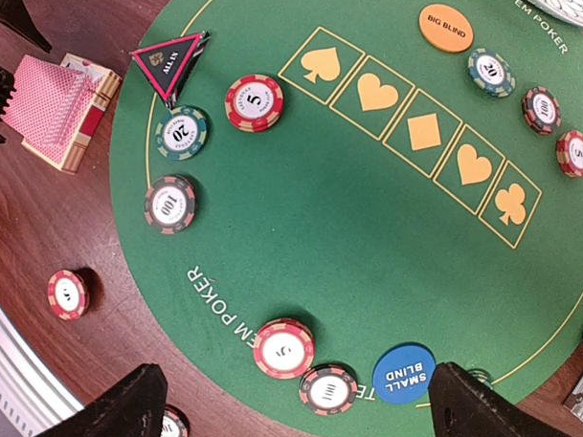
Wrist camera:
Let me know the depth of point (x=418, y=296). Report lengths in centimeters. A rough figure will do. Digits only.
21
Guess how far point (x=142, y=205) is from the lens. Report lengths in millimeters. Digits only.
225
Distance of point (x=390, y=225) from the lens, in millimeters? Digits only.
216
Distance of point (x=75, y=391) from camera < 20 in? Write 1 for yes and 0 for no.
1
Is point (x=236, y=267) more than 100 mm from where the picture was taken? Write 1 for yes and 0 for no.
1
